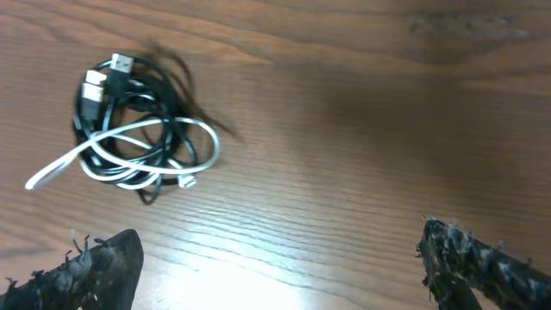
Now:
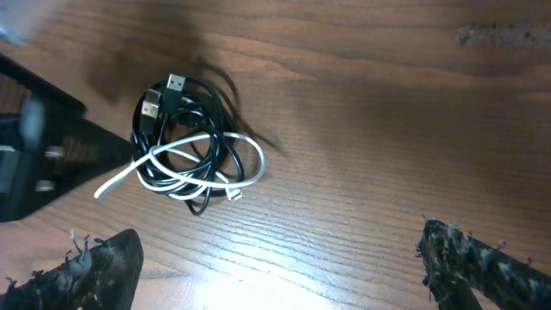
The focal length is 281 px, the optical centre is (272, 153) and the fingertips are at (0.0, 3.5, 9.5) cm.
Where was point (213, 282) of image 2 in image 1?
[168, 274]
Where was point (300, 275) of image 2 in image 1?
[257, 261]
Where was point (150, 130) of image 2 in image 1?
[94, 115]
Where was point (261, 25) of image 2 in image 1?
[215, 5]
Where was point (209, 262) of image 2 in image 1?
[163, 253]
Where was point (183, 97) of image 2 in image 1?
[132, 80]
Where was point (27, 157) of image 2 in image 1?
out of view
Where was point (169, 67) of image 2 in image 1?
[116, 47]
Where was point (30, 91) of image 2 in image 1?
out of view
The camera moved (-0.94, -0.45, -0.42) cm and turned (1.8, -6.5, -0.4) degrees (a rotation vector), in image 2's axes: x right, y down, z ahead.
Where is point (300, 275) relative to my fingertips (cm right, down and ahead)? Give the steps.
In image 1: (257, 261)
Lens distortion: small
With the camera's turn undone = (257, 261) rotated by (-1.8, 6.5, 0.4) degrees = (288, 271)
Shift in x = 288 - 300 = -12 px
Pixels from centre = 288 - 272 = 16 px
Depth = (focal length * move right - pixels from centre * move ahead) / shift = (281 * (-0.94) - 16 * (-0.42)) / (-12) = (-264.14 - (-6.72)) / (-12) = -257.42 / (-12) = 21.5 cm
Right of the camera = (x - centre x) * depth / focal length = (300 - 272) * 21.5 / 281 = 2.1 cm
Down from the camera = (y - centre y) * depth / focal length = (275 - 153) * 21.5 / 281 = 9.3 cm
Offset = (right, down, depth) - fingertips = (2.1, 9.3, 21.5) - (0.0, 3.5, 9.5) = (2.1, 5.8, 12.0) cm
Would the fingertips close on that exact spot? no
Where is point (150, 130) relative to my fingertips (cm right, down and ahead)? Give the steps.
In image 1: (94, 115)
Lens distortion: small, but the shift is too small to rely on once the turn is undone
Depth ~ 22.8 cm
Right of the camera = (x - centre x) * depth / focal length = (150 - 272) * 22.8 / 281 = -9.9 cm
Down from the camera = (y - centre y) * depth / focal length = (130 - 153) * 22.8 / 281 = -1.9 cm
Offset = (right, down, depth) - fingertips = (-9.9, -1.9, 22.8) - (0.0, 3.5, 9.5) = (-9.9, -5.4, 13.3) cm
Would the fingertips close on that exact spot? no
